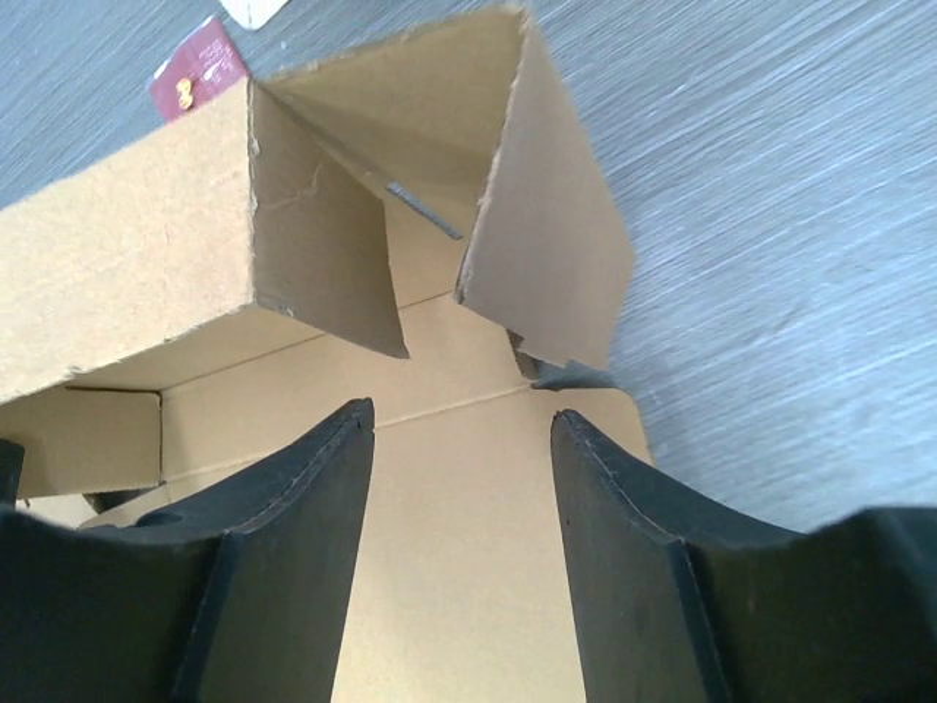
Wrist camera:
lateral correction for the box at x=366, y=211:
left
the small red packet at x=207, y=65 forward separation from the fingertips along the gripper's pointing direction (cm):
29
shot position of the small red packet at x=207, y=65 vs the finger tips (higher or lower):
higher
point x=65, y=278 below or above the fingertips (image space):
above
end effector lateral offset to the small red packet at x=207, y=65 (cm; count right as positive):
-17
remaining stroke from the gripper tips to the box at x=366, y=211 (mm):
63
